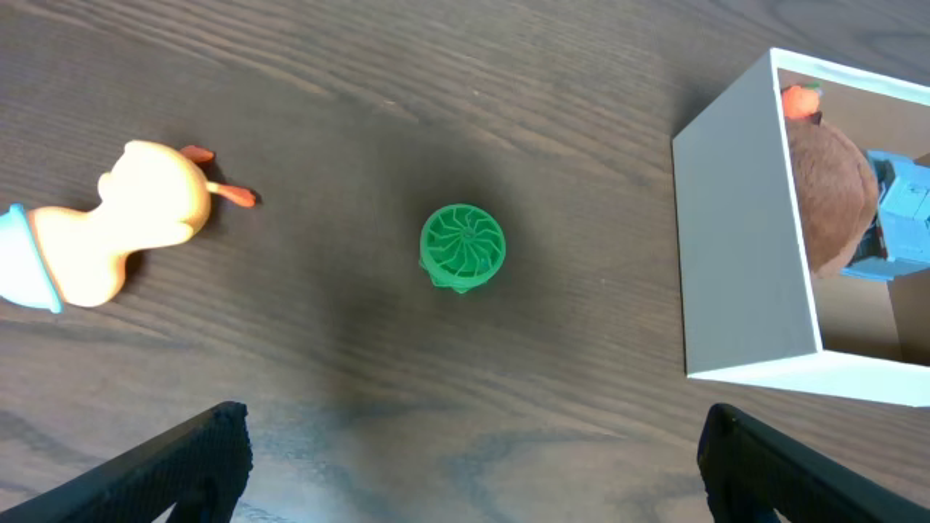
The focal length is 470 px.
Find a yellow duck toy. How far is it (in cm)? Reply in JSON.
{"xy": [66, 247], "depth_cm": 22.4}
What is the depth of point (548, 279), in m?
0.31
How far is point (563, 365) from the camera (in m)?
0.30
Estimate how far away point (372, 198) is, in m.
0.31
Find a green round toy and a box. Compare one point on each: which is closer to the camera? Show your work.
Green round toy: pixel (462, 247), depth ~ 27.9 cm
Box: pixel (789, 331), depth ~ 23.4 cm
Depths: 23.4 < 27.9
Closer to the camera: box
